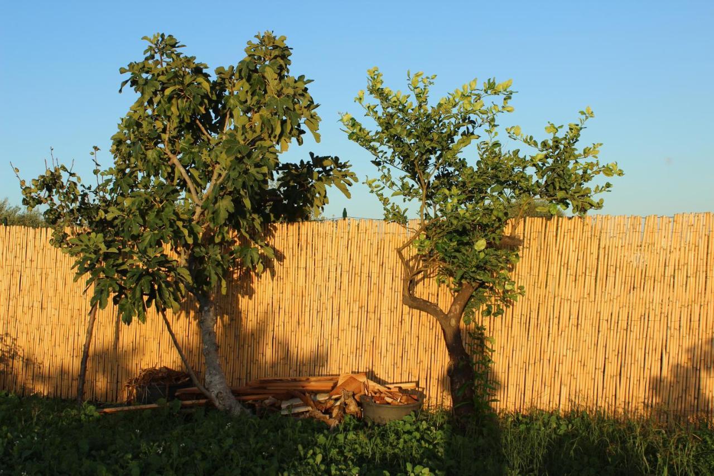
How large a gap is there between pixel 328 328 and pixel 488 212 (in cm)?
218

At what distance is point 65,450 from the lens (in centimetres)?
529

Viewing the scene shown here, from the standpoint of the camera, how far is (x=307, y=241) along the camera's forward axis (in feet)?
23.4

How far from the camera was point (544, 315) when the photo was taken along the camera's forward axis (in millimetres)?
6203

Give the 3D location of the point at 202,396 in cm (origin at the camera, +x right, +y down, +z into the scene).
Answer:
(-162, 166, 700)

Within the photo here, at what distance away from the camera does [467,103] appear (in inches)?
229

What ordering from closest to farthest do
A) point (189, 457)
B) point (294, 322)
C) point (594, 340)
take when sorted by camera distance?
point (189, 457)
point (594, 340)
point (294, 322)

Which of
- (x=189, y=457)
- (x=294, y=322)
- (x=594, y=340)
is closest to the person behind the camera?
(x=189, y=457)

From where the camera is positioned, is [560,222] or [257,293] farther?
[257,293]

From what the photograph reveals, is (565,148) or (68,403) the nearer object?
(565,148)

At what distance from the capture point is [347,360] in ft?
22.8

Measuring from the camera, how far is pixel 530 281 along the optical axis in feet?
20.5

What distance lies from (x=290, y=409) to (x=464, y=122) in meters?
3.12

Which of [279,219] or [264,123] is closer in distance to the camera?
[264,123]

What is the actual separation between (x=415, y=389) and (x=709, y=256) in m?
2.92

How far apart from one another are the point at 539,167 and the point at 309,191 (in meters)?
2.51

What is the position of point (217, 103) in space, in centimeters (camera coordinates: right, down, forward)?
(-145, -140, 693)

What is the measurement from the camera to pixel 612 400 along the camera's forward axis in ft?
19.6

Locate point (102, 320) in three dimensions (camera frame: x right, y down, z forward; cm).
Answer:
(-304, 99, 796)

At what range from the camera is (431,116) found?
19.5 feet

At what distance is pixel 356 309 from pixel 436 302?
0.85m

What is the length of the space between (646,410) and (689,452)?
779 millimetres

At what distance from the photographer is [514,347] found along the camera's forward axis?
249 inches
